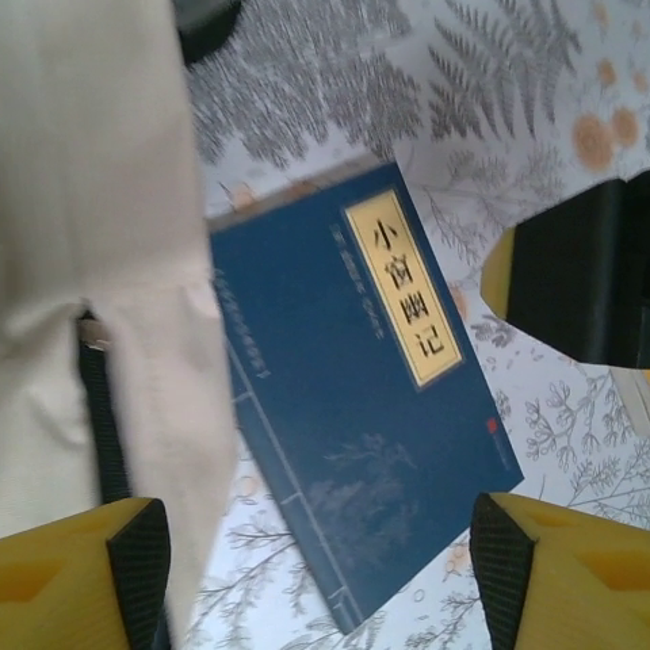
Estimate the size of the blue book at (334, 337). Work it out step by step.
Real size ≈ 18.1 cm
Endpoints: (281, 207), (428, 562)
Size in the image = sqrt((428 - 281)^2 + (562 - 207)^2) = 384 px
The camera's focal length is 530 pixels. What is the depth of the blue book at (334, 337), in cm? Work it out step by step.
Distance from the camera = focal length * real size / size in the image = 530 * 18.1 / 384 = 25.0 cm
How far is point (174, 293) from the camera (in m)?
0.19
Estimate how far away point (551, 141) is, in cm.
33.1
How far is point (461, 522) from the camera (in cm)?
26.3
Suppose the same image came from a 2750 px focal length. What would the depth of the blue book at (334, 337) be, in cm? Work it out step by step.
Distance from the camera = focal length * real size / size in the image = 2750 * 18.1 / 384 = 129.6 cm
